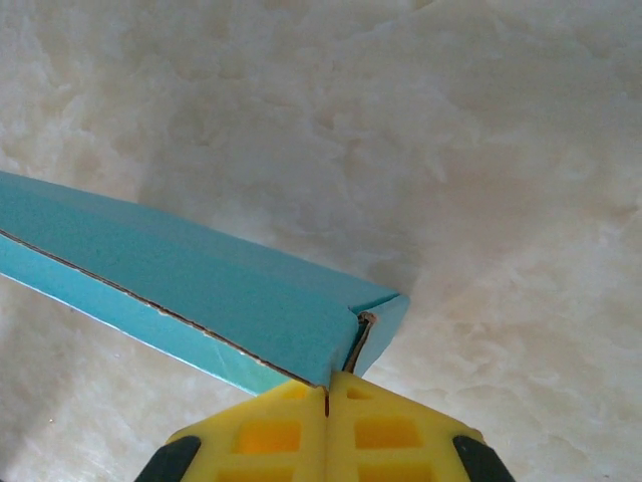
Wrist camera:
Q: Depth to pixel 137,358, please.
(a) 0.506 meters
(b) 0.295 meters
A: b
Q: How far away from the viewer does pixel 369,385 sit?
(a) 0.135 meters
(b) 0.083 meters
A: b
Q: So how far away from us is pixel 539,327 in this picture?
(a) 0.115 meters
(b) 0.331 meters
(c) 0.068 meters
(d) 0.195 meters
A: d
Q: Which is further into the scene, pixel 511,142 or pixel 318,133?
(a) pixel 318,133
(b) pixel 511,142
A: a
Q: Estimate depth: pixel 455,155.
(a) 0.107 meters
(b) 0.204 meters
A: b
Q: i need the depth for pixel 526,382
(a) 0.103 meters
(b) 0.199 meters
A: b
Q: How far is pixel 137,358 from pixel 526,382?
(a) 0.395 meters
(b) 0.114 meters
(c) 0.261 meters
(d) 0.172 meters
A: c
